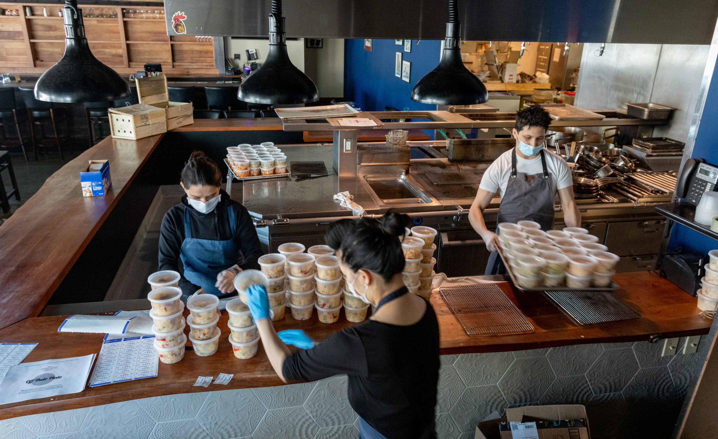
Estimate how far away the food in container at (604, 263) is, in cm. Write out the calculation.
Edge pixels: (590, 256), (618, 256)
Real span ~ 12.9 cm
Span in pixels = 618 - 590 = 28 px
Focal length ~ 490 px
Depth = focal length * real span / span in pixels = 490 * 12.9 / 28 = 225.8 cm
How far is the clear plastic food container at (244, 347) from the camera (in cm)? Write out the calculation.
Edge pixels: (228, 338), (260, 338)
Real span ~ 12.6 cm
Span in pixels = 260 - 228 = 32 px
Depth = focal length * real span / span in pixels = 490 * 12.6 / 32 = 192.9 cm
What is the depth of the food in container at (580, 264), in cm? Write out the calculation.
Edge pixels: (568, 263), (597, 263)
Real span ~ 13.1 cm
Span in pixels = 597 - 568 = 29 px
Depth = focal length * real span / span in pixels = 490 * 13.1 / 29 = 221.3 cm
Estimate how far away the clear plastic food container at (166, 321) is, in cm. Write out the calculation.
Edge pixels: (150, 316), (182, 316)
Real span ~ 12.5 cm
Span in pixels = 182 - 150 = 32 px
Depth = focal length * real span / span in pixels = 490 * 12.5 / 32 = 191.4 cm
